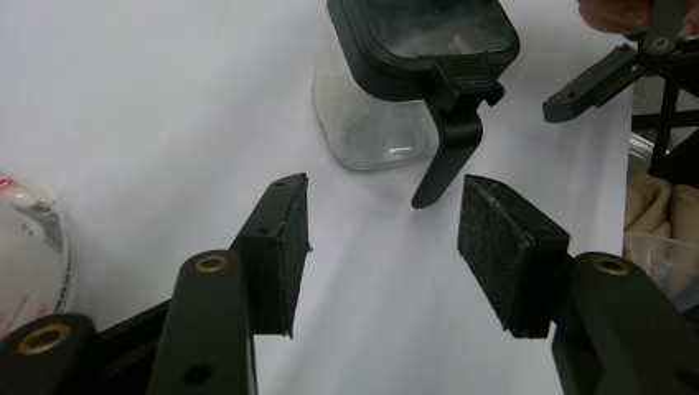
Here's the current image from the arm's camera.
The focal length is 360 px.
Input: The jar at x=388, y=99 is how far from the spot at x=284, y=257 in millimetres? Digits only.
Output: 93
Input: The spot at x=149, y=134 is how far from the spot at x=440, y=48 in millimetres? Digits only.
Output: 159
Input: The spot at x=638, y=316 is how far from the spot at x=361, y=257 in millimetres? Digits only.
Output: 141
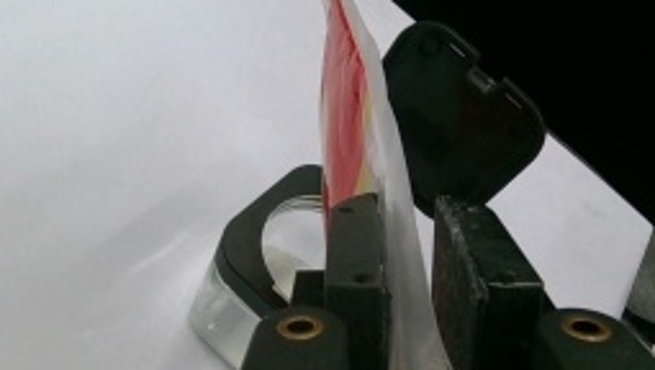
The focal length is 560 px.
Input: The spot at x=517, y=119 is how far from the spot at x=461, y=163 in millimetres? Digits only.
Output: 29
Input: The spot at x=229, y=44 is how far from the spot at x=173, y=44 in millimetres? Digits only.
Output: 39
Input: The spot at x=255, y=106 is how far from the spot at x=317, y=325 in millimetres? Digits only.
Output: 314
